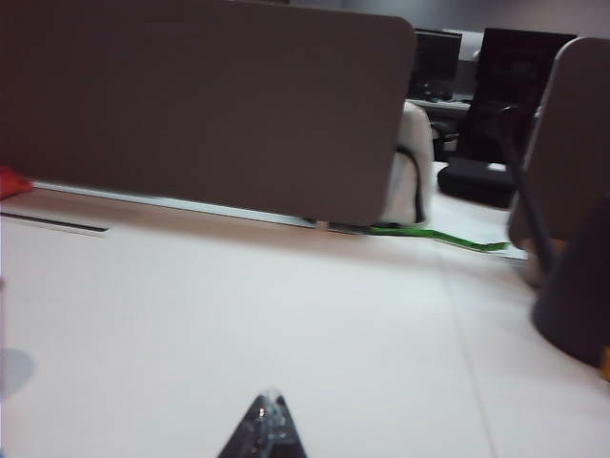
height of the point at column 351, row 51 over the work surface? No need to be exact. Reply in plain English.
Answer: Its height is 291 millimeters.
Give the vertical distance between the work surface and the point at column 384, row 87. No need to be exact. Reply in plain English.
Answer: It's 248 millimeters up.
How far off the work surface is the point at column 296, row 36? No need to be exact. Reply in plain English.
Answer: Its height is 302 millimeters.
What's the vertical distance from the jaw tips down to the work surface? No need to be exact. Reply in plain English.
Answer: The tips are 217 millimeters up.
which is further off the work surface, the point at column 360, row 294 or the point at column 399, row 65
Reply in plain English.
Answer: The point at column 399, row 65 is higher.
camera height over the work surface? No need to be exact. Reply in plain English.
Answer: It's 288 millimeters up.
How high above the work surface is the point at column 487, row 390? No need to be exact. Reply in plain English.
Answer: It's 0 millimeters up.
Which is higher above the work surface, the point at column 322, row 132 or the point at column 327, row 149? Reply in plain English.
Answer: The point at column 322, row 132 is higher.
